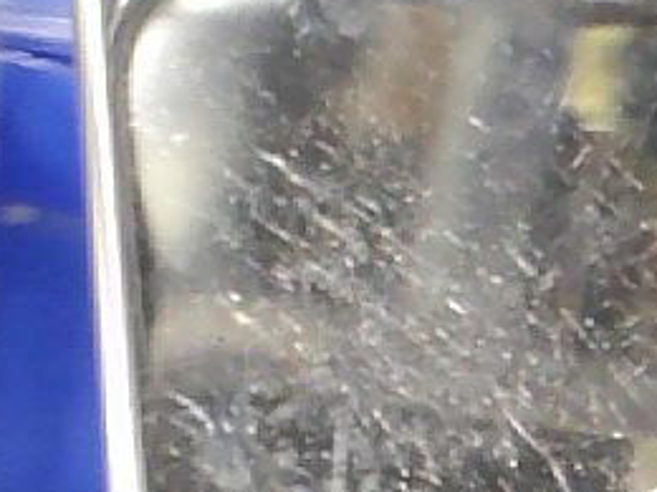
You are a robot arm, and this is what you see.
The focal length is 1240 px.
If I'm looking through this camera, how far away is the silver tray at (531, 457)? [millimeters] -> 178 mm.
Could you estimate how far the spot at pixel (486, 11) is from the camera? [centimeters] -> 21.7 cm.
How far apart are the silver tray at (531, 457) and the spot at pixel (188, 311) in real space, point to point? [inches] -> 2.0 in.
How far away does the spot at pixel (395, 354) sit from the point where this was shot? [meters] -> 0.178 m.
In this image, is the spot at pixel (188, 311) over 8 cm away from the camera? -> Yes.
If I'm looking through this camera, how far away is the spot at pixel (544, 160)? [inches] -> 8.2 in.
